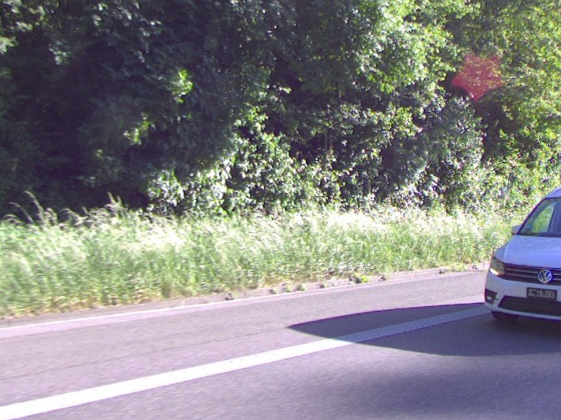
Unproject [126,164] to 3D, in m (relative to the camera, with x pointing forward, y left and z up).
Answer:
(12.70, 2.90, 0.82)

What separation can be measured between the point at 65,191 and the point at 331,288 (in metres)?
5.16

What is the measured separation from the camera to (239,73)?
1381cm

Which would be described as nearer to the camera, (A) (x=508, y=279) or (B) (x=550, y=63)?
(A) (x=508, y=279)

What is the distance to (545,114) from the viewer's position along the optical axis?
27.7 metres

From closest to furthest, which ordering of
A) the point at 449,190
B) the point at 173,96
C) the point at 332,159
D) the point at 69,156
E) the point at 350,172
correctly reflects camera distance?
the point at 173,96 < the point at 69,156 < the point at 332,159 < the point at 350,172 < the point at 449,190

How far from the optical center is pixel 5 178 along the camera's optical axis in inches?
453

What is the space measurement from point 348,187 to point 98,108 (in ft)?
29.9

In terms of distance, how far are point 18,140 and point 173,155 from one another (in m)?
2.95

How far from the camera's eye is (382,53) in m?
14.2

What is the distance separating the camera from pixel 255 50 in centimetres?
1371

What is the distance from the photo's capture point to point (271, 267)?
1149 centimetres

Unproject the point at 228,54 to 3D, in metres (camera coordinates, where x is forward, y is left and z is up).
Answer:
(13.76, 1.07, 3.00)

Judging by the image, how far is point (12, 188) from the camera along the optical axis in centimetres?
1177

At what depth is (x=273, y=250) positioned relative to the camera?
11.9 meters

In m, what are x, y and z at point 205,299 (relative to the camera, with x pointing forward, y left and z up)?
(10.11, 1.12, -1.26)

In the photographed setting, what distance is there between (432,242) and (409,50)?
13.2 ft

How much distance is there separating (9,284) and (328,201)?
1103cm

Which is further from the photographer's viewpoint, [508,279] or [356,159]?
[356,159]

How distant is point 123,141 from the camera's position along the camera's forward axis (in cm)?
1246

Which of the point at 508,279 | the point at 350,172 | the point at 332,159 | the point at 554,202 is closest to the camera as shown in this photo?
the point at 508,279

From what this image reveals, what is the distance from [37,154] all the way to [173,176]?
12.3 feet

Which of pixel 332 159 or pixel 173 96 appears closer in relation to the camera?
pixel 173 96
